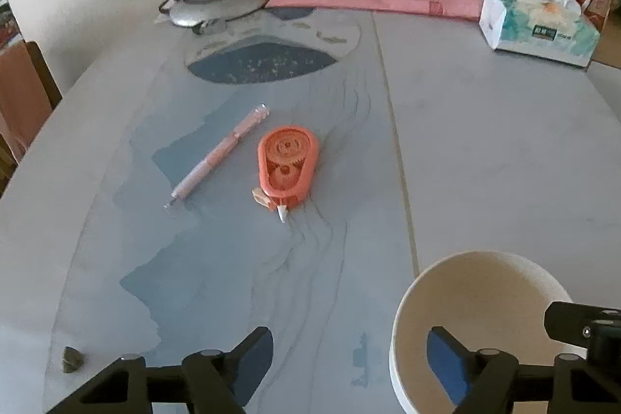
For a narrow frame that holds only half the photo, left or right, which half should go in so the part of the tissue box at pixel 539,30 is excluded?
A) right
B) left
B

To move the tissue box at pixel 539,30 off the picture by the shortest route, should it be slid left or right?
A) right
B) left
A

